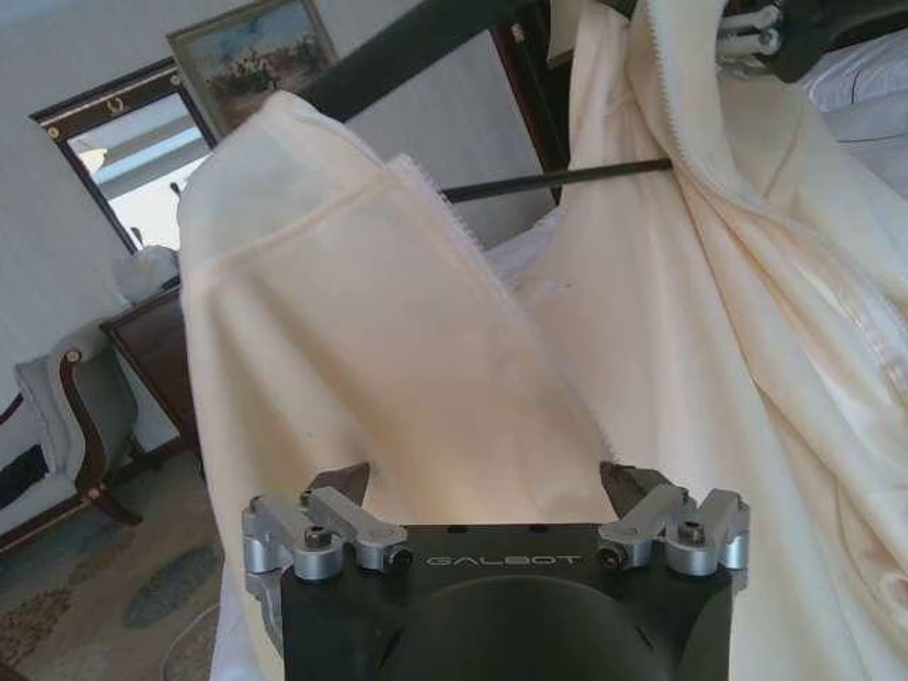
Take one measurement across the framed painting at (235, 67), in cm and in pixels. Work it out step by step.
Actual size ~ 84.2 cm
Opposite edges: (187, 89), (324, 30)
Apparent size = sqrt((324 - 187)**2 + (89 - 30)**2) = 149 px
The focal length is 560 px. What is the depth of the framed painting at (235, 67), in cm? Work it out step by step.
Distance from the camera = focal length * actual size / apparent size = 560 * 84.2 / 149 = 316.5 cm
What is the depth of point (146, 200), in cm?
305.3
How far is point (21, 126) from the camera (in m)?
2.834
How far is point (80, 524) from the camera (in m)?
2.997
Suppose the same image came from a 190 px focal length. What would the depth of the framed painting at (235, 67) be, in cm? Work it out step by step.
Distance from the camera = focal length * actual size / apparent size = 190 * 84.2 / 149 = 107.4 cm
